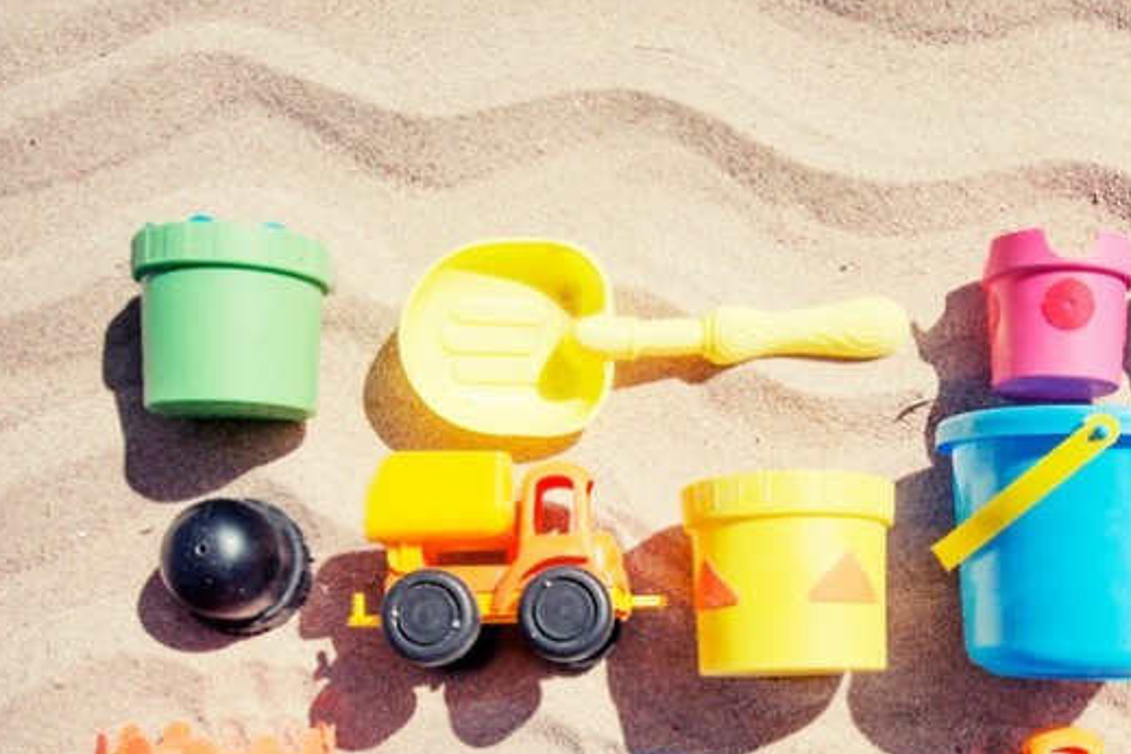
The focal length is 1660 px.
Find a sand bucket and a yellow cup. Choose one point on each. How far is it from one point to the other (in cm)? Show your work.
Sand bucket: at (1081, 539), depth ~ 63.7 cm
Yellow cup: at (789, 572), depth ~ 63.9 cm
Difference in the image plane ~ 11.3 cm
Depth difference = 63.9 - 63.7 = 0.2 cm
Straight-line distance = sqrt(difference in the image plane**2 + depth difference**2) = sqrt(11.3**2 + 0.2**2) = 11.3 cm
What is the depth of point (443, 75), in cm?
72.7
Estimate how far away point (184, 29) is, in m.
0.733
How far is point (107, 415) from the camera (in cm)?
71.8
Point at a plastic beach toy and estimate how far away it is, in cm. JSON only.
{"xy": [574, 336], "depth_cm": 69.7}
